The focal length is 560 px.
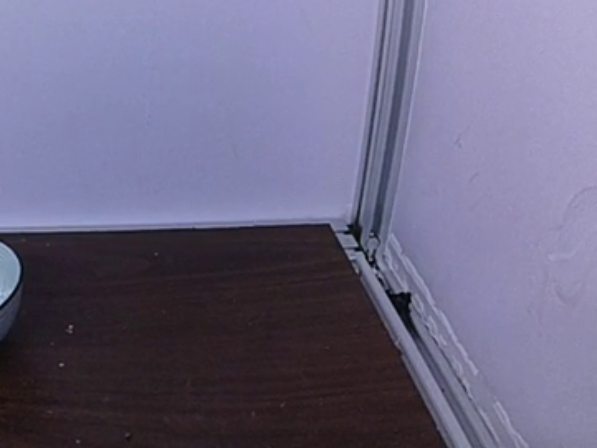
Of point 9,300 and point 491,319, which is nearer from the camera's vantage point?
point 9,300

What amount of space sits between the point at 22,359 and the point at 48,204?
7.51 inches

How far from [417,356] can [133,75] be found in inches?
12.30

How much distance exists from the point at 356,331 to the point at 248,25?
0.256 m

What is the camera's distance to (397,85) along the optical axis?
47.5 cm

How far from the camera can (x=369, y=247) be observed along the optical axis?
54.0 cm

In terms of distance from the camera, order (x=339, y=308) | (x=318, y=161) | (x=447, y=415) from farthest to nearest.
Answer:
(x=318, y=161) > (x=339, y=308) > (x=447, y=415)

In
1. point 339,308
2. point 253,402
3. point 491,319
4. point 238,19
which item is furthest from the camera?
point 238,19

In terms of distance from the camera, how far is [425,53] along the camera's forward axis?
0.446 m

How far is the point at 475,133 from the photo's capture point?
390mm

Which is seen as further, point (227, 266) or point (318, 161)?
point (318, 161)

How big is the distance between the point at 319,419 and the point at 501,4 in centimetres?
28.5

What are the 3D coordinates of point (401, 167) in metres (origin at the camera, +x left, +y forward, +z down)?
(-0.094, 0.509, -0.051)

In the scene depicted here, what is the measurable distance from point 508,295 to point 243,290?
0.627 feet

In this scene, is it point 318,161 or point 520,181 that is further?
point 318,161

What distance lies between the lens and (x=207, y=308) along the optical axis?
15.47 inches

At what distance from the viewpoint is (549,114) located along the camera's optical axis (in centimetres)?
30.9

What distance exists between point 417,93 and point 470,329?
0.202 meters

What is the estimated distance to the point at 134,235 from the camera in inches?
18.31

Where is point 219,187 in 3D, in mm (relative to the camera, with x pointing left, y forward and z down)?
(72, 506, -33)

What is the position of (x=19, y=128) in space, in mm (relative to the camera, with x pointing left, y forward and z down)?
(236, 430, -81)

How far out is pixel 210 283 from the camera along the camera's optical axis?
0.420 m

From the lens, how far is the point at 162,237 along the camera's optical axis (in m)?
0.467
